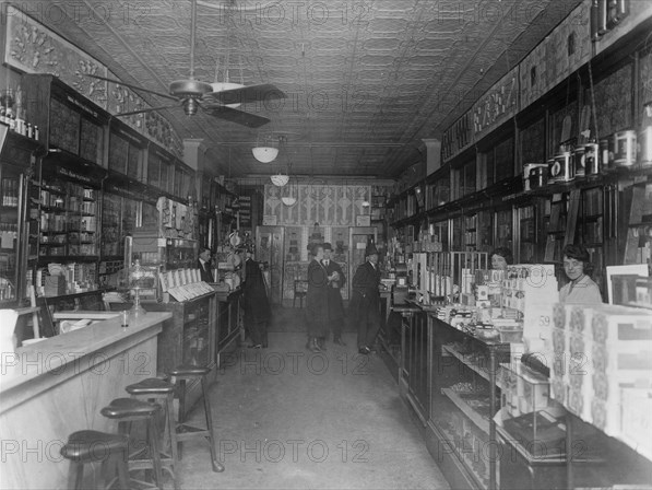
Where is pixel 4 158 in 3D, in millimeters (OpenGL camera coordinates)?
(-2715, 734, -4472)

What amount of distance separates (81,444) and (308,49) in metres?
4.61

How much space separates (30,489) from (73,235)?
3.96 metres

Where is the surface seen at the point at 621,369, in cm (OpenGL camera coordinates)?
(97, -40, -172)

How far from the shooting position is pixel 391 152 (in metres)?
11.3

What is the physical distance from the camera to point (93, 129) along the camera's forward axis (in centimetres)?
637

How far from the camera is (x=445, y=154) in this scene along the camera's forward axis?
9.62 meters

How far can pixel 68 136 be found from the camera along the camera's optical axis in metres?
5.68

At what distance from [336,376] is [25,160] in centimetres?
413

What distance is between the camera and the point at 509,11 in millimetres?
4776

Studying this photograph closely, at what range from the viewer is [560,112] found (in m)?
4.89

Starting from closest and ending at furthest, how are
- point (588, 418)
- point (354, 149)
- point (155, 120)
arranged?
point (588, 418) < point (155, 120) < point (354, 149)

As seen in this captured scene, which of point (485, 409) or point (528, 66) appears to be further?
point (528, 66)

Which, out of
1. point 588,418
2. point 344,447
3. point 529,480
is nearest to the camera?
point 588,418

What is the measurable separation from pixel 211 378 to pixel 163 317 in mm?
1826

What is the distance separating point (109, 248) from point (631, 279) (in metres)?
6.37

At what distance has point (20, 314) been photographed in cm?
445

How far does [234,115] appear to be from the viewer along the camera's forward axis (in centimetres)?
425

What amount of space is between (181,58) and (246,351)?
4304mm

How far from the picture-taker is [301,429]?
15.4 ft

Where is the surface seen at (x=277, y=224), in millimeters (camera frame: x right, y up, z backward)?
(-1390, 584, -15283)

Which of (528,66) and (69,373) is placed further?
(528,66)

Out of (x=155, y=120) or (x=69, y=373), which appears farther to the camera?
(x=155, y=120)
